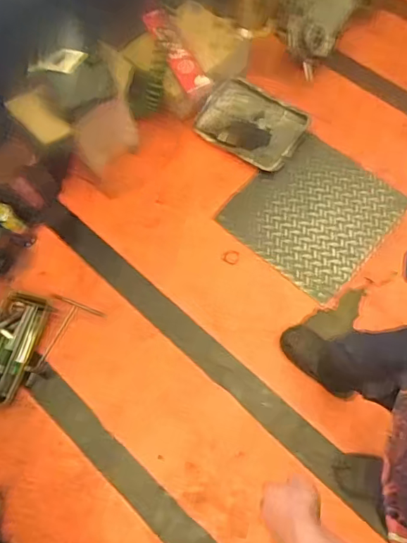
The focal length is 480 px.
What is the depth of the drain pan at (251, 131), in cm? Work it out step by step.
Edge pixels: (207, 97), (297, 148)
Actual size ~ 39.1 cm
Size in pixels = sqrt((297 - 207)**2 + (148 - 97)**2) = 103 px
Depth = focal length * actual size / size in pixels = 480 * 39.1 / 103 = 182.2 cm
